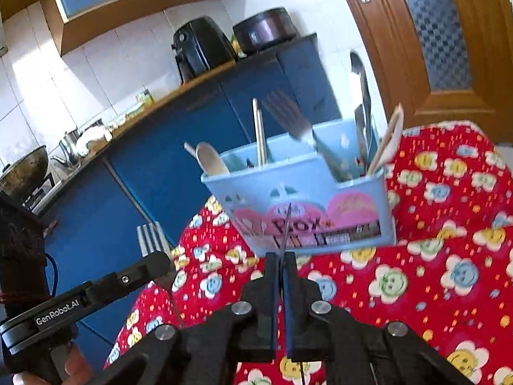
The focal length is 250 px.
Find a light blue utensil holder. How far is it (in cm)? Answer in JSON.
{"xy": [333, 215], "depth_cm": 24.2}
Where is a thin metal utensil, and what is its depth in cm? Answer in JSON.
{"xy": [280, 106], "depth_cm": 24.1}
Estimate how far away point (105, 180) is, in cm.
54.2
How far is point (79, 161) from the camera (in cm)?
74.1
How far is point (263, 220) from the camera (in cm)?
27.2
